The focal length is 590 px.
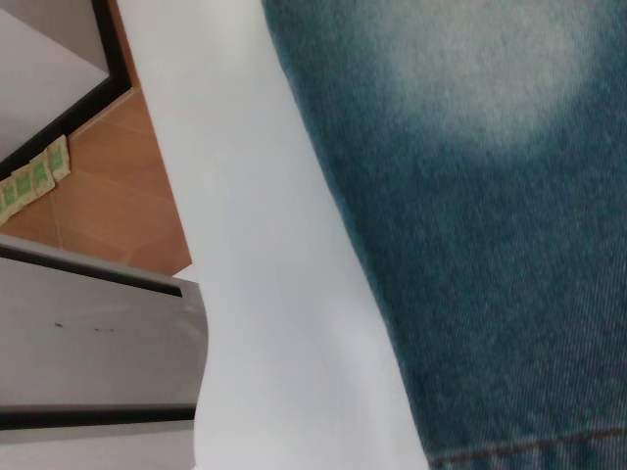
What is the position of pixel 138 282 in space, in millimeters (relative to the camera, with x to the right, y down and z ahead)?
(-206, 52, 677)

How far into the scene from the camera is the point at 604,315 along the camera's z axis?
19.7 centimetres

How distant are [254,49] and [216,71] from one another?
0.94 inches

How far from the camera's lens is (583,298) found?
0.202 meters

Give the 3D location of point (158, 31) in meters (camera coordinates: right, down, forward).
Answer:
(-0.090, -0.114, 0.333)

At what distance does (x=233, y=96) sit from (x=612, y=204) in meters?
0.179

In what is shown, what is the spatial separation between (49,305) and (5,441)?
5.10 inches

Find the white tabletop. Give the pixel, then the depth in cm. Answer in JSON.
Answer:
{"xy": [275, 295], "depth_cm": 25.9}

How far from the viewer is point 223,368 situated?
26.3cm

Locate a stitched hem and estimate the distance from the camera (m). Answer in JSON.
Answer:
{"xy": [529, 453], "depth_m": 0.194}

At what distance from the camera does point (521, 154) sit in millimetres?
225

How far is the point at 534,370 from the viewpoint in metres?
0.201

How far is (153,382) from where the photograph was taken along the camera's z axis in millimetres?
604

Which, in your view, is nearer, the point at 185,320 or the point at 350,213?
the point at 350,213

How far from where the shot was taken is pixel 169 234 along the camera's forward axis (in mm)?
1368

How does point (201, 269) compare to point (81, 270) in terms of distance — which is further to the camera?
point (81, 270)

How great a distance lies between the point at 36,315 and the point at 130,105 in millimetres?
1110

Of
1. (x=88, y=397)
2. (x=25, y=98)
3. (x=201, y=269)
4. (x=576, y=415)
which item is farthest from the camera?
(x=25, y=98)

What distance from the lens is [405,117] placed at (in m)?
0.249
